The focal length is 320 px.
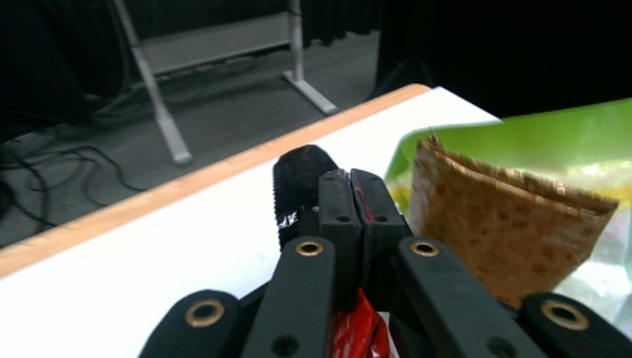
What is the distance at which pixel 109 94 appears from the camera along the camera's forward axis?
172.2 cm

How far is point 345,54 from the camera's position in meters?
2.135

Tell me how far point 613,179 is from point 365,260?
176 millimetres

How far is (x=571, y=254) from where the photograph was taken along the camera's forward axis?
140 millimetres

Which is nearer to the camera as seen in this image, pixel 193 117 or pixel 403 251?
pixel 403 251

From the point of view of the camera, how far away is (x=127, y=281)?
12.41 inches

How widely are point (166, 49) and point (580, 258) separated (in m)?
1.671

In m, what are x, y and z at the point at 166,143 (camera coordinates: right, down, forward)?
(-0.696, -0.165, 1.495)

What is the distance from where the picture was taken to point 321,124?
517 millimetres

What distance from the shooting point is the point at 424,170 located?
0.606ft

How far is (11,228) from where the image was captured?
45.95 inches

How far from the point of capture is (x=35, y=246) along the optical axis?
0.356m

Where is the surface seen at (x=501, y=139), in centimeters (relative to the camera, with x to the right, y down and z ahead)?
(11.0, -2.4, 19.2)

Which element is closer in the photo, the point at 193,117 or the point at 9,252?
the point at 9,252

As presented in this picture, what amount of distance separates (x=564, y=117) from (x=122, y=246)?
39.4cm

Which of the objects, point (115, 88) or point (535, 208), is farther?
point (115, 88)

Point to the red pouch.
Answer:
(361, 331)

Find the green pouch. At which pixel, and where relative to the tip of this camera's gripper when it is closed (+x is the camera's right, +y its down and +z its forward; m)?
(523, 142), offset (0.111, -0.029, 0.073)

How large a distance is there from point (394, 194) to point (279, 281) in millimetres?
193
